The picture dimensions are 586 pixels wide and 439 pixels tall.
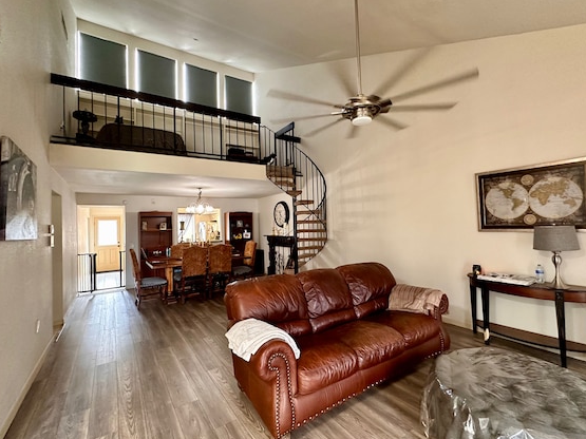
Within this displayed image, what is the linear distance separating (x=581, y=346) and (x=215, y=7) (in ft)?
20.1

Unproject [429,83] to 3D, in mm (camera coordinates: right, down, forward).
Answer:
(2012, -2006, 4065)

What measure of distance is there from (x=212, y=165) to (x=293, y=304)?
10.0 ft

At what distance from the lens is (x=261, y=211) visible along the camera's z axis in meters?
8.85

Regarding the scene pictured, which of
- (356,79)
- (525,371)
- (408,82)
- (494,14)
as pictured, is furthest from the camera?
(356,79)

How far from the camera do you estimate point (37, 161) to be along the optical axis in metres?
3.00

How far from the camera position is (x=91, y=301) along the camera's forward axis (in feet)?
18.8

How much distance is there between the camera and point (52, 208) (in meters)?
4.05

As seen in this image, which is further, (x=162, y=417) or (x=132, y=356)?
(x=132, y=356)

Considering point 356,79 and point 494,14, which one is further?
point 356,79

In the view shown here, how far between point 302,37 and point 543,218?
13.8 ft

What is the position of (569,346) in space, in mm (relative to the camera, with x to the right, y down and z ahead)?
(2878, 1320, 2898)

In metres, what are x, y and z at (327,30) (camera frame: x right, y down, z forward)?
(0.51, -2.79, 4.04)

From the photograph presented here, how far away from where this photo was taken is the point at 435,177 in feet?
13.5

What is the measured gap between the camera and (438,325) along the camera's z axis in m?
2.91

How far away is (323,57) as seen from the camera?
5.17 metres

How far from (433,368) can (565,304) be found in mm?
2214

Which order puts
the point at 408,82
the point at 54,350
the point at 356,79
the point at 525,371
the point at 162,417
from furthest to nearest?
the point at 356,79
the point at 408,82
the point at 54,350
the point at 162,417
the point at 525,371

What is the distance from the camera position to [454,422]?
168 cm

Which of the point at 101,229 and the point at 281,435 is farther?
the point at 101,229

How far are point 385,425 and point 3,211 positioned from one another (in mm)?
3196

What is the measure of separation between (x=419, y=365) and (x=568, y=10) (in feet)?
12.4

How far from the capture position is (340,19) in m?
3.69
